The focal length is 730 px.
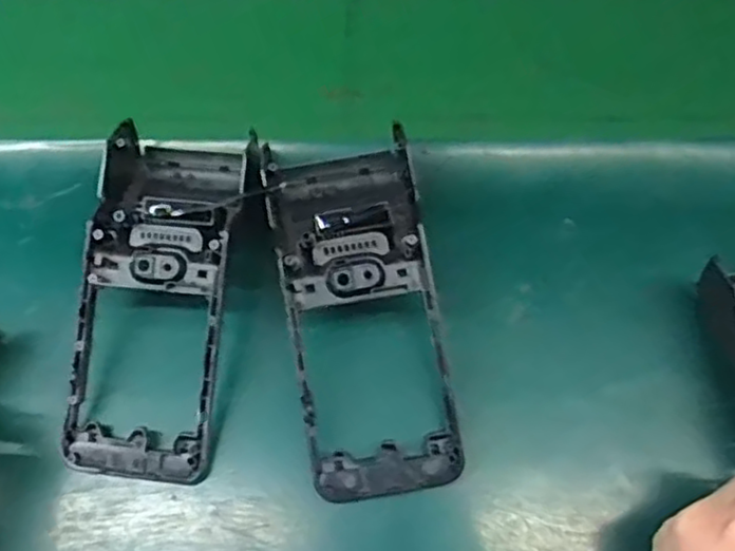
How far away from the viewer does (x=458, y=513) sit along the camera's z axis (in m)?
0.356

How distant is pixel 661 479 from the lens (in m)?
0.353

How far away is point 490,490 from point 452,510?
21 mm

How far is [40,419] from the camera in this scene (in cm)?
37.8

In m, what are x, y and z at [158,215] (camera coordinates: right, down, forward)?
(-0.109, -0.031, 0.379)

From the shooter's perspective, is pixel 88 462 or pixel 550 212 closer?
pixel 88 462

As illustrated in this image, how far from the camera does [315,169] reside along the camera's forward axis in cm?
42.0

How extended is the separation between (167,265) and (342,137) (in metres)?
0.183

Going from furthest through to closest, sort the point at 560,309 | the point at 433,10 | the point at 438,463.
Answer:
1. the point at 433,10
2. the point at 560,309
3. the point at 438,463

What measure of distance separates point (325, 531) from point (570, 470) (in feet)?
0.401

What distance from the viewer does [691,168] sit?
1.336 ft

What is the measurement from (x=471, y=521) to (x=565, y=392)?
80 mm

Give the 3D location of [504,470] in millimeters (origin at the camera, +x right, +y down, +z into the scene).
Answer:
(67, 96, 363)

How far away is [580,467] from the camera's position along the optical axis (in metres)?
0.361

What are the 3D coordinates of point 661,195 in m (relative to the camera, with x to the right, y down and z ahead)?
(0.160, -0.043, 0.407)

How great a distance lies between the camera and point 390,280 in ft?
1.187

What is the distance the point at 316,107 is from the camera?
0.499 meters

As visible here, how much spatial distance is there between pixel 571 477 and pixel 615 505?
22 mm

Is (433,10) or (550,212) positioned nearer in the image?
(550,212)

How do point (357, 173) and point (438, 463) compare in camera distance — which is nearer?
point (438, 463)

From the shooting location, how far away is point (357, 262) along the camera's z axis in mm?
362

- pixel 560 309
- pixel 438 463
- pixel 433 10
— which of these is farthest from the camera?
pixel 433 10

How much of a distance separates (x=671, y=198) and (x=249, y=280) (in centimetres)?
23.3
